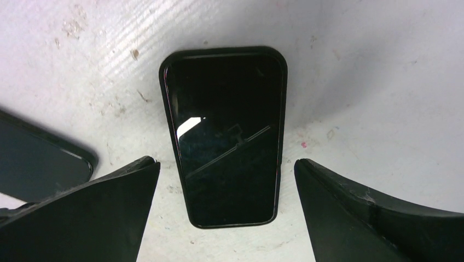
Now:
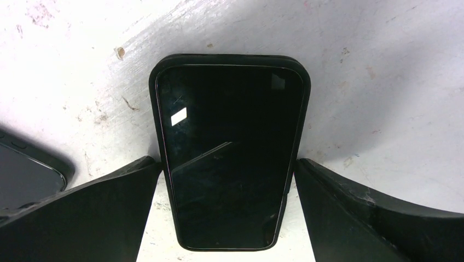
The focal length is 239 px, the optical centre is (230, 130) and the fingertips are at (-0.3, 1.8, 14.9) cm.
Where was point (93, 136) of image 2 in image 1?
[113, 127]
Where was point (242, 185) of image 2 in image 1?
[241, 160]
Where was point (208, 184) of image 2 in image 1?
[212, 161]
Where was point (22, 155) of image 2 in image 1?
[56, 147]
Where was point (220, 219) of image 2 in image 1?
[225, 194]
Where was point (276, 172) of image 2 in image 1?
[269, 146]
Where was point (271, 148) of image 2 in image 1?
[262, 124]
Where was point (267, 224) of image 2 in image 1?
[267, 198]
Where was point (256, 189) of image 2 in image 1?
[253, 163]
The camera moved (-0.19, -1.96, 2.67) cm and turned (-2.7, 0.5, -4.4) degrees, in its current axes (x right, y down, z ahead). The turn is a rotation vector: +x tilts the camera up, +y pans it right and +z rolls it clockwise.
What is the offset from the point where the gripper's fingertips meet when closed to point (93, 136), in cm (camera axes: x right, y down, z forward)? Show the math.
In image 1: (113, 127)
Lens distortion: small
Without the rotation = (113, 127) rotated by (2.7, -0.5, 4.4) degrees = (111, 107)
Shift in y = 107 - 136 = -29 px
Pixels from centre = 107 - 130 = -23 px
Depth = (focal length * move down - pixels from centre * move ahead) / shift = (239 * (-1.96) - (-23) * 2.67) / (-29) = (-468.44 - (-61.41)) / (-29) = -407.03 / (-29) = 14.0 cm
Right of the camera = (x - centre x) * depth / focal length = (93 - 230) * 14.0 / 239 = -8.0 cm
Down from the camera = (y - centre y) * depth / focal length = (136 - 130) * 14.0 / 239 = 0.4 cm
From the fingertips = (right, down, depth) - fingertips = (-8.0, 0.4, 14.0) - (-0.3, 1.8, 14.9) = (-7.7, -1.4, -0.9) cm
If I closed now, would that point be between the fingertips? no
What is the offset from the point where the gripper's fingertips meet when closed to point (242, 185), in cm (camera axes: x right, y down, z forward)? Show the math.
In image 1: (241, 160)
Lens distortion: small
Without the rotation = (241, 160) rotated by (2.7, -0.5, 4.4) degrees = (237, 149)
Shift in y = 149 - 185 = -36 px
Pixels from centre = 149 - 130 = 19 px
Depth = (focal length * move down - pixels from centre * move ahead) / shift = (239 * (-1.96) - 19 * 2.67) / (-36) = (-468.44 - 50.73) / (-36) = -519.17 / (-36) = 14.4 cm
Right of the camera = (x - centre x) * depth / focal length = (242 - 230) * 14.4 / 239 = 0.7 cm
Down from the camera = (y - centre y) * depth / focal length = (185 - 130) * 14.4 / 239 = 3.3 cm
From the fingertips = (right, down, depth) - fingertips = (0.7, 3.3, 14.4) - (-0.3, 1.8, 14.9) = (1.0, 1.5, -0.5) cm
If I closed now, would that point be between the fingertips? yes
